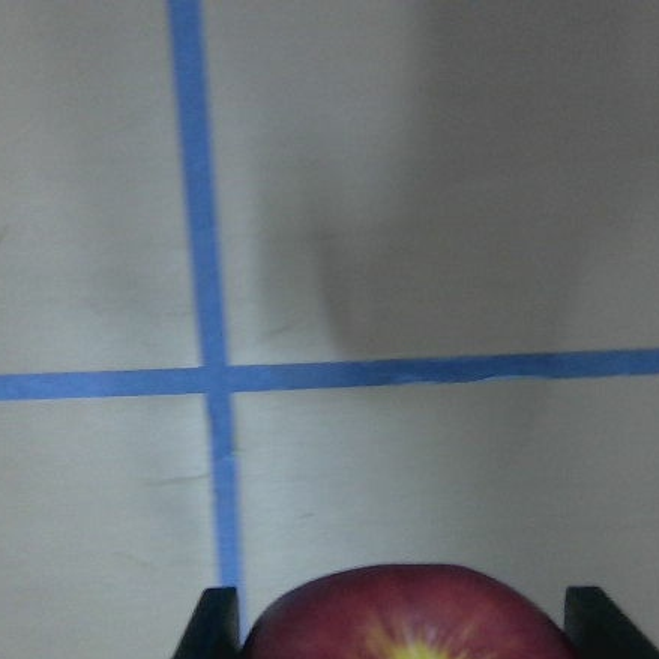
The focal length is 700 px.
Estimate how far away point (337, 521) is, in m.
0.272
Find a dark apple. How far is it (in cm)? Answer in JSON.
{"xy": [377, 641], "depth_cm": 12.5}
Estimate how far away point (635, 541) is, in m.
0.277
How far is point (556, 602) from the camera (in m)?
0.288
